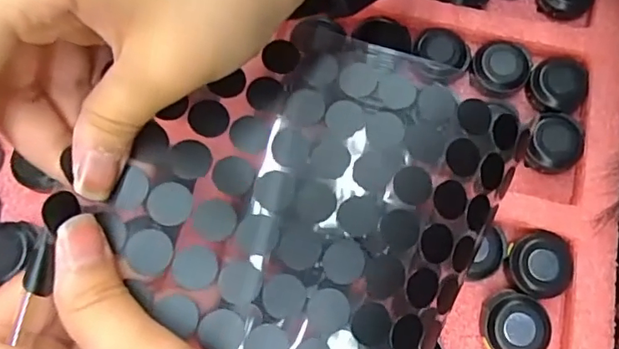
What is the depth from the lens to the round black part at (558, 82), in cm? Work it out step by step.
Opposite edges: (527, 85), (588, 85)
True size across the view ≈ 3.1 cm
Apparent size = 588 − 527 = 61 px
Focal length ≈ 540 px
Distance from the camera = focal length × true size / apparent size = 540 × 3.1 / 61 = 27.4 cm
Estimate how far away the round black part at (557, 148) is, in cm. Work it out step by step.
Opposite edges: (554, 113), (554, 174)
True size across the view ≈ 3.0 cm
Apparent size = 174 − 113 = 61 px
Distance from the camera = focal length × true size / apparent size = 540 × 3.0 / 61 = 26.6 cm
